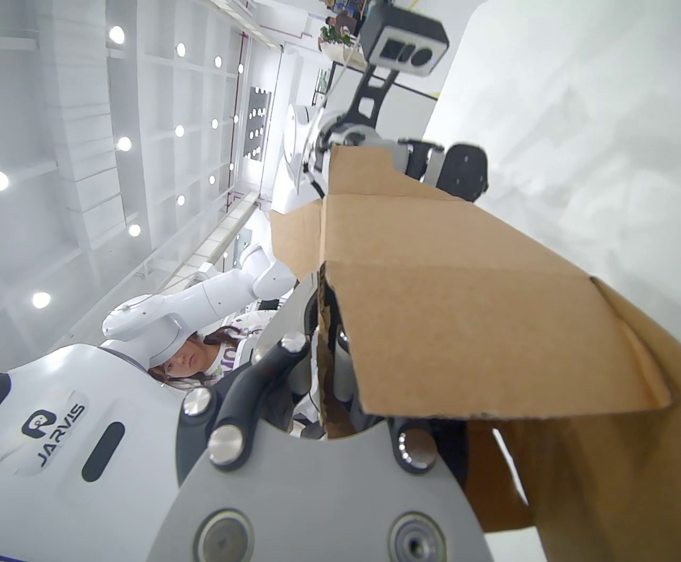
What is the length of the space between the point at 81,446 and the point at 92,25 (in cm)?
531.5

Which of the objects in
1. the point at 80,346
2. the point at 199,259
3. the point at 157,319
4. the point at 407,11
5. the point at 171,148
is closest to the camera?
the point at 407,11

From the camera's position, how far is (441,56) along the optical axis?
8.03 inches

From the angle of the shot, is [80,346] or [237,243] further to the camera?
[237,243]

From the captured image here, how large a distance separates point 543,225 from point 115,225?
5.692 m

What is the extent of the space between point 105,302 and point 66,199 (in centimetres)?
170.1

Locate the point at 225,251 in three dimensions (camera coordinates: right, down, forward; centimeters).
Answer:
(-263.1, -39.6, 594.1)

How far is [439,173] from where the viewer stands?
22.0cm

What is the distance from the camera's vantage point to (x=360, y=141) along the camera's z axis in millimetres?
224

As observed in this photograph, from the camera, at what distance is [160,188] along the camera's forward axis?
4758 mm

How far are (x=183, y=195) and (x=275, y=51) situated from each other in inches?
145.58

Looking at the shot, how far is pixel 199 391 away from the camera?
7.0cm

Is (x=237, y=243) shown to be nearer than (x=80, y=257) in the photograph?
No

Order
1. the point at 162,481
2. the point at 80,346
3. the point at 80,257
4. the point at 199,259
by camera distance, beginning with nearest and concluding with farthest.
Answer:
the point at 162,481 < the point at 80,346 < the point at 80,257 < the point at 199,259

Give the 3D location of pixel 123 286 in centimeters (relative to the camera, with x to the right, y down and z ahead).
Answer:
(-392.0, 33.2, 447.1)

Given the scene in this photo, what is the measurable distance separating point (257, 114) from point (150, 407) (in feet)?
22.400

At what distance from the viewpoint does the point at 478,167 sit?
202mm

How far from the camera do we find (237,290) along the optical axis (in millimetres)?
537

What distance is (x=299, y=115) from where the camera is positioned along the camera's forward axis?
32.4cm

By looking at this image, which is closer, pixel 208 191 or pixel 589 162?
pixel 589 162

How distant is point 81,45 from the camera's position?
9.510ft

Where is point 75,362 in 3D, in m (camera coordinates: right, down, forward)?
(-0.382, 0.139, 0.340)

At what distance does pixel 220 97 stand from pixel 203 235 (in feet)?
10.325
